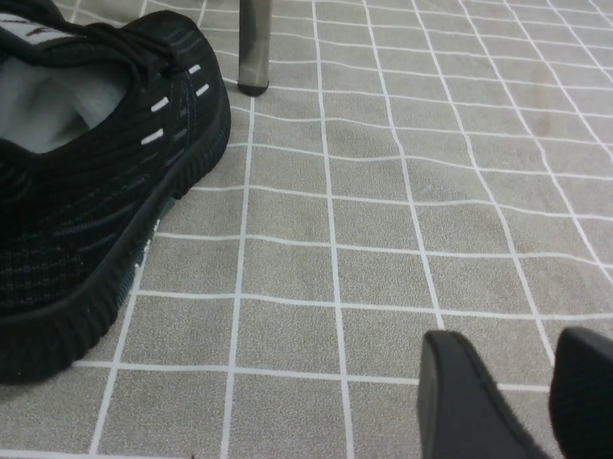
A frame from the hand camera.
> Say whether the spot at (x=527, y=76) sits closer to the lens than the spot at (x=61, y=160) does. Yes or no?
No.
> Can you tell me which is farther away, the spot at (x=27, y=400) or the spot at (x=389, y=156)?
The spot at (x=389, y=156) is further away.
> Tell me by how much the spot at (x=316, y=241) is farther from the camera than the spot at (x=205, y=419).
That's about 8.5 cm.
